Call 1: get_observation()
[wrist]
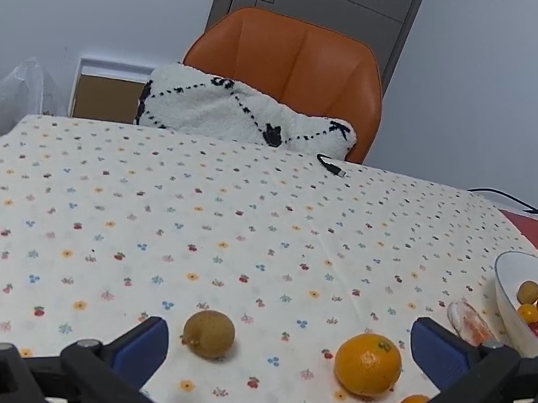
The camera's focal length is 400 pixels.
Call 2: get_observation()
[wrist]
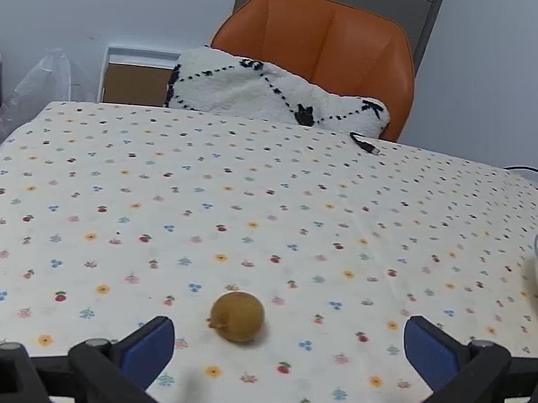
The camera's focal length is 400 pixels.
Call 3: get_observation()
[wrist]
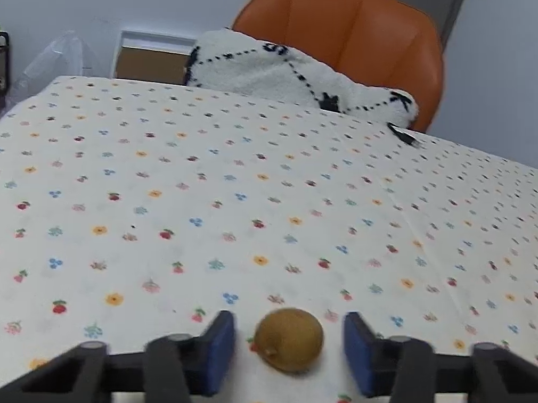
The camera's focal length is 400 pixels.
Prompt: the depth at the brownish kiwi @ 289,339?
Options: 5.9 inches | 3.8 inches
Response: 5.9 inches

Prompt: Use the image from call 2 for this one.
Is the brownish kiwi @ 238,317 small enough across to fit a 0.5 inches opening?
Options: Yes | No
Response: No

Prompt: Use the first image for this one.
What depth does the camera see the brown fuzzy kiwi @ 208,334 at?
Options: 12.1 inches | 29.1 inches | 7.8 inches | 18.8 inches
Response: 7.8 inches

